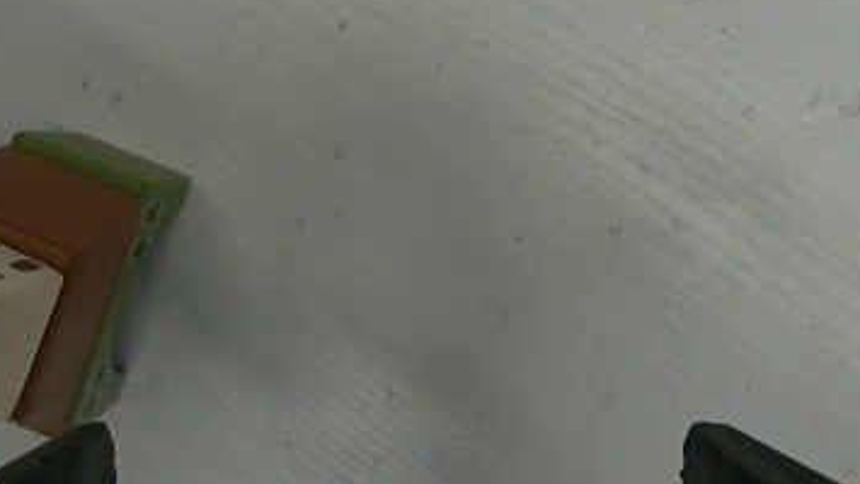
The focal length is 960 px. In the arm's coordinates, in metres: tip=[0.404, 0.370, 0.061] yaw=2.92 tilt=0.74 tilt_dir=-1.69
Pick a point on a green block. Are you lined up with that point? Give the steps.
Green block: pixel (88, 156)
Where the gripper would land, going straight down: (433, 346)
Error right in the image ≈ -0.069 m
Error up in the image ≈ 0.043 m
Image right, in the arm's axes = (cos(yaw), sin(yaw)) = (cos(2.92), sin(2.92)) = (-0.976, 0.220)
Image up, in the arm's axes = (-sin(yaw), cos(yaw)) = (-0.220, -0.976)
Move = error right × image right + error up × image up = -0.069 × (-0.976, 0.220) + 0.043 × (-0.220, -0.976) = (0.058, -0.057) m
Goal = tip + move = (0.404, 0.370) + (0.058, -0.057) = (0.462, 0.313) m
Distance to move = √(0.058² + (-0.057)²) = 0.081 m
Lined up (within 0.02 m)? 0.081 ≥ 0.02, so no
